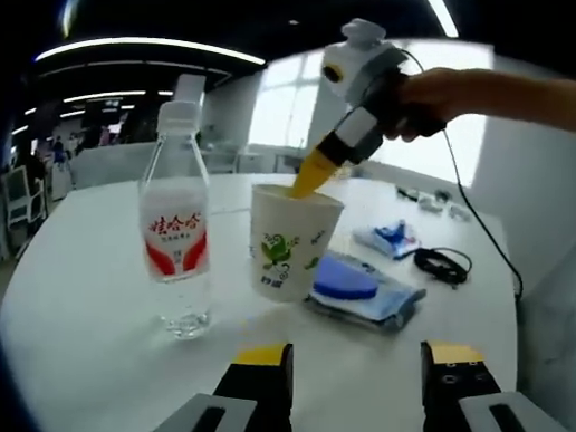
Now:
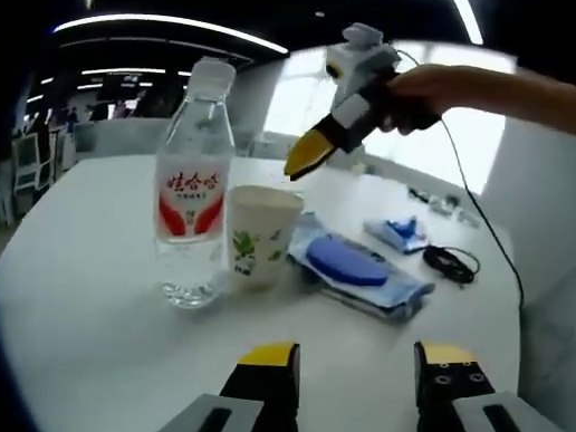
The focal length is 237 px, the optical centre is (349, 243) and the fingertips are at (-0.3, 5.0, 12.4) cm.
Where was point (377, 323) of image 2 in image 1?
[370, 335]
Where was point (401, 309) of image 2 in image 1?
[391, 321]
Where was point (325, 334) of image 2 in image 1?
[318, 351]
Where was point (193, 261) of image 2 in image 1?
[187, 295]
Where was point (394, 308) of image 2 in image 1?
[385, 320]
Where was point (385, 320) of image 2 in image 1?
[377, 331]
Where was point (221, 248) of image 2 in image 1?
[211, 279]
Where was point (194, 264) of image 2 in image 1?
[188, 297]
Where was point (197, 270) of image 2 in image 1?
[191, 302]
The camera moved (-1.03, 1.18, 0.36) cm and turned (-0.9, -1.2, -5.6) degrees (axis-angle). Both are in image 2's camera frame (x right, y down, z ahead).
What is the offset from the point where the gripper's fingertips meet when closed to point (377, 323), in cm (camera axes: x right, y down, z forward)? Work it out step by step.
Same point in image 1: (370, 335)
Lens distortion: too large to triangulate
Depth by eye ≈ 20.8 cm
Right of the camera ≈ 2.6 cm
Down from the camera ≈ 7.3 cm
Offset = (right, down, depth) - fingertips = (2.6, 7.3, 20.8) - (-0.3, 5.0, 12.4) = (2.9, 2.3, 8.4) cm
Between the fingers? no
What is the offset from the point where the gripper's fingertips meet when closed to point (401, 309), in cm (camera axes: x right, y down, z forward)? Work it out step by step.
Same point in image 1: (391, 321)
Lens distortion: small
Without the rotation = (391, 321) rotated by (0.9, 1.2, 5.6) degrees = (388, 321)
Shift in x = 388 - 401 = -13 px
Pixels from centre = 388 - 349 = 39 px
Depth = (focal length * move right - pixels from centre * move ahead) / shift = (237 * (-1.03) - 39 * 0.36) / (-13) = (-244.11 - 14.04) / (-13) = -258.15 / (-13) = 19.9 cm
Right of the camera ≈ 4.5 cm
Down from the camera ≈ 5.8 cm
Offset = (right, down, depth) - fingertips = (4.5, 5.8, 19.9) - (-0.3, 5.0, 12.4) = (4.8, 0.8, 7.5) cm
Between the fingers? no
